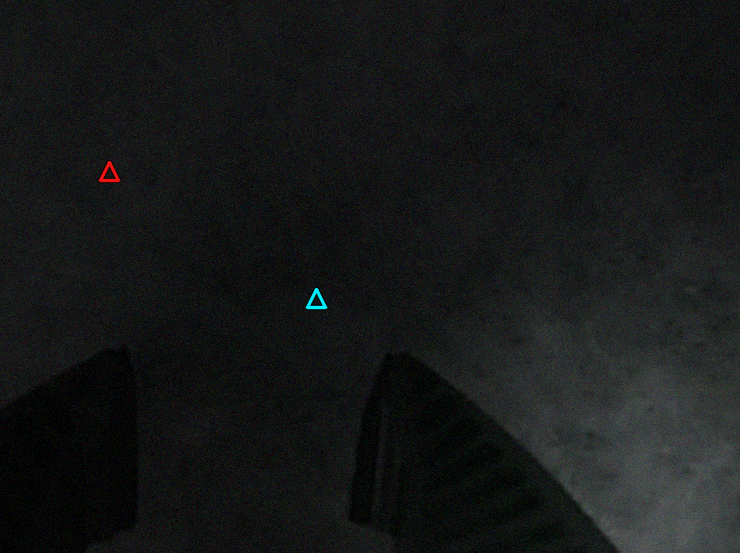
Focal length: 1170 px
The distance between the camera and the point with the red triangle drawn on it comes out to twelve centimetres.
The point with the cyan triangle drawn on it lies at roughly thirteen centimetres from the camera.
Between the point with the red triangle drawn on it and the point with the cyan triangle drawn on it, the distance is three centimetres.
